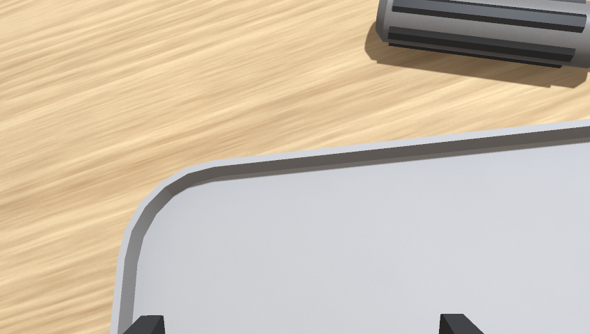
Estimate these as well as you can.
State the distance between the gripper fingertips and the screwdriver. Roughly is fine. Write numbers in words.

ten centimetres

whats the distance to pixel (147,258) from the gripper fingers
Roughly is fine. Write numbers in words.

six centimetres

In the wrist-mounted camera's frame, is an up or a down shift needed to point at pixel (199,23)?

up

